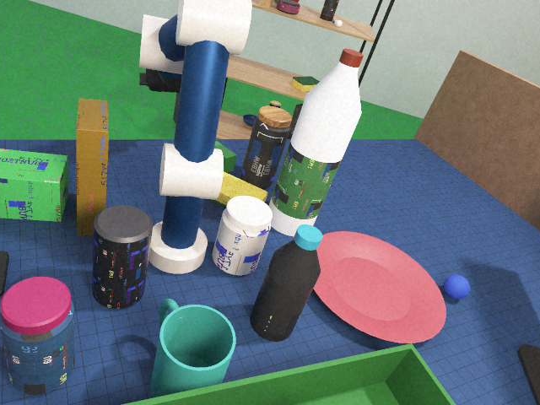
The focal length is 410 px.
In the actual world, the bottle at x=287, y=285 is how far from the ball at x=456, y=287? (Unit: centimetres) Round it. Write numbers in words.
thirty-five centimetres

What is the true 3D distance from the spot at x=56, y=182 to the box at x=18, y=185? (Unit: centimetres) Round it. Write numbers in words.
five centimetres

Need depth of the box at x=18, y=185 from the camera. (Unit: centimetres) Round it. Write numbers in words.
fifty-five centimetres

Does the ball at x=456, y=287 lie beyond 36 centimetres of the camera? (yes/no)
yes

Give me the depth of the spot at x=25, y=338. (Unit: centimetres) Round it. Write numbers in words.
thirty-five centimetres

Please report the distance between the lens and the bottle at x=287, y=285. (Unit: centimetres) Round it. Write numbers in words.
forty-eight centimetres

